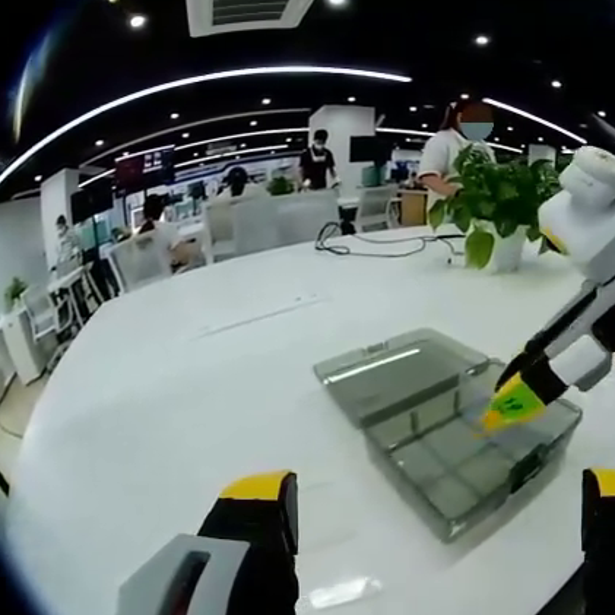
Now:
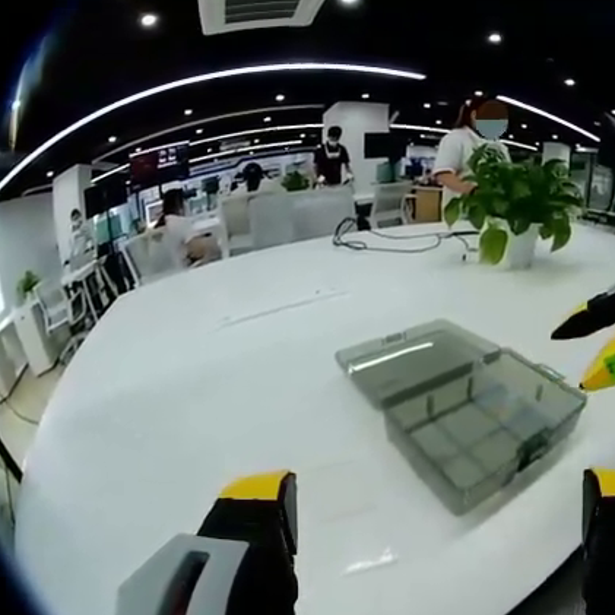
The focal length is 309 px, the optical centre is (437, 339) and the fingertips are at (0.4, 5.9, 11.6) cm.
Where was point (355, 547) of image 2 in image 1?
[337, 577]
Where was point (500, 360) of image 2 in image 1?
[488, 371]
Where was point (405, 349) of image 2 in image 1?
[388, 358]
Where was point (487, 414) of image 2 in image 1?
[475, 429]
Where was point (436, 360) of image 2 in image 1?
[419, 372]
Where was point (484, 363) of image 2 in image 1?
[471, 375]
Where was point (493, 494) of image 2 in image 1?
[483, 519]
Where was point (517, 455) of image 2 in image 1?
[510, 475]
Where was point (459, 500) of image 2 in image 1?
[446, 528]
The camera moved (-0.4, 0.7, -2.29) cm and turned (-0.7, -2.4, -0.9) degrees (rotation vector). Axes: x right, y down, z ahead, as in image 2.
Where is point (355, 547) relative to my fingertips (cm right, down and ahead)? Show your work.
Same point in image 1: (337, 577)
Lens distortion: too large to triangulate
Estimated depth ≈ 18.4 cm
Right of the camera ≈ -6.1 cm
Down from the camera ≈ 15.3 cm
Offset = (right, down, depth) − fingertips = (-6.1, 15.3, 18.4) − (0.4, 5.9, 11.6) = (-6.5, 9.4, 6.8) cm
Between the fingers? no
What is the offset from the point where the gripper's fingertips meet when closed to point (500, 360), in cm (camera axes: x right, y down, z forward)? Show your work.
Same point in image 1: (488, 371)
Lens distortion: small
Corrected for the turn = (488, 371) rotated by (0.7, 2.4, 0.9) degrees = (501, 368)
Shift in y = 368 − 360 = 8 px, too small to triangulate
Estimated depth ≈ 34.6 cm
Right of the camera ≈ 7.2 cm
Down from the camera ≈ 2.4 cm
Offset = (right, down, depth) − fingertips = (7.2, 2.4, 34.6) − (0.4, 5.9, 11.6) = (6.8, -3.5, 23.0) cm
Between the fingers? no
